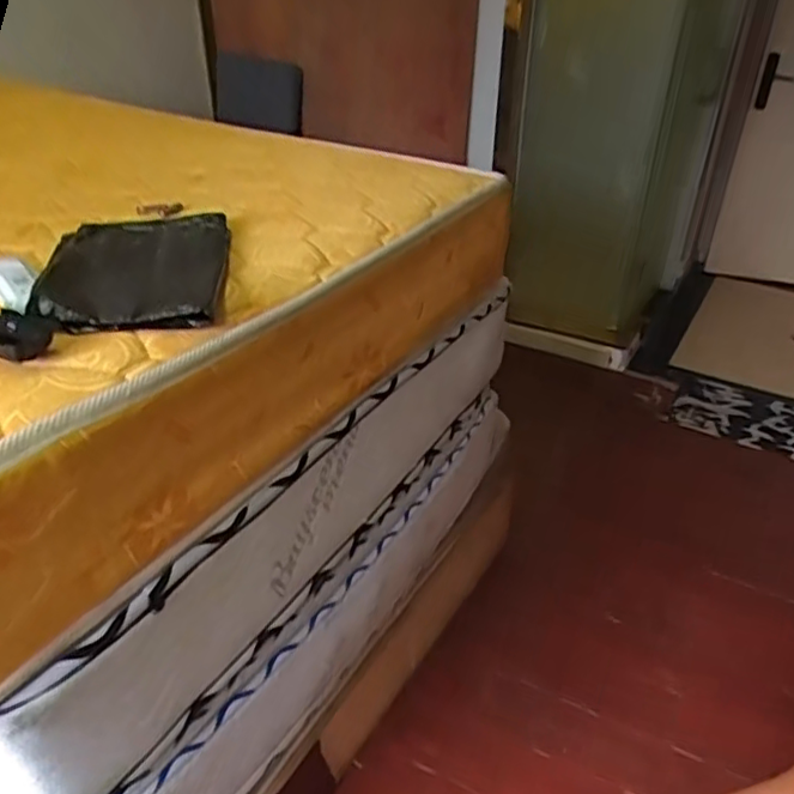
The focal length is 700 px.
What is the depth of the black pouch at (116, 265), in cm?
80.7
